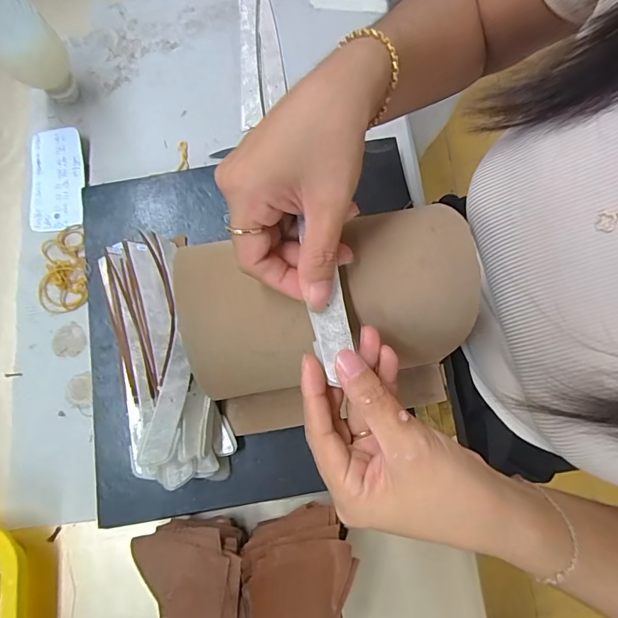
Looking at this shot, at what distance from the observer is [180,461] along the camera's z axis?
1.029 feet

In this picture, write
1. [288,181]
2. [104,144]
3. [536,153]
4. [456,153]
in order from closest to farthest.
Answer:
[288,181] → [536,153] → [104,144] → [456,153]

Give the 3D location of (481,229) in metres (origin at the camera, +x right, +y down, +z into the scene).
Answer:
(0.107, -0.049, 0.262)

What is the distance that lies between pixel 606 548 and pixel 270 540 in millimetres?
203

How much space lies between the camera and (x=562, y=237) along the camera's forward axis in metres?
0.21

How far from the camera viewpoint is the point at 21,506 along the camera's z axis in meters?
0.36

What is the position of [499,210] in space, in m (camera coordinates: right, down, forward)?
(0.114, -0.059, 0.253)

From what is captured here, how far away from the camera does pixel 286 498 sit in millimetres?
350

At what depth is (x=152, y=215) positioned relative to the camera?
0.39 metres

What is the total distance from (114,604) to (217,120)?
450mm

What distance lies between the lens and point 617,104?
187 millimetres

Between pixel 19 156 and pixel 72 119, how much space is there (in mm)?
65

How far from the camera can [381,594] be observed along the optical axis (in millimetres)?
347

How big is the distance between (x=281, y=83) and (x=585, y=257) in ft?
1.18

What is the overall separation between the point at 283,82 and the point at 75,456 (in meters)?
0.41

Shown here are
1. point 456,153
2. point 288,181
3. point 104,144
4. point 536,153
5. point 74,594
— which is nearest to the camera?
point 288,181

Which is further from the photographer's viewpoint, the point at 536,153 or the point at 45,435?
the point at 45,435

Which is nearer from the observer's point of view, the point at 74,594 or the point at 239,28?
the point at 74,594

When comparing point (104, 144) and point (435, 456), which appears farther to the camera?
point (104, 144)

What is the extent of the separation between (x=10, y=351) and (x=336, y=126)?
14.19 inches

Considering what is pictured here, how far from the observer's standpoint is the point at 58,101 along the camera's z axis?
0.44 m

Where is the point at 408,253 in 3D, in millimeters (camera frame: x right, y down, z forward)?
(60, -33, 253)

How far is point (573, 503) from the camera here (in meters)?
0.25
